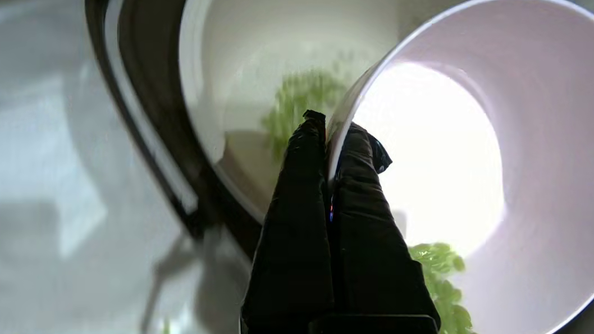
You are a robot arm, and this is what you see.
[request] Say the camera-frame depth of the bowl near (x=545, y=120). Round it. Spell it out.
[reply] Eighteen centimetres
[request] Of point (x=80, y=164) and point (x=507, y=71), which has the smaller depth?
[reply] Point (x=507, y=71)
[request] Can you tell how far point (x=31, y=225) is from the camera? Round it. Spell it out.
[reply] Twenty-eight centimetres
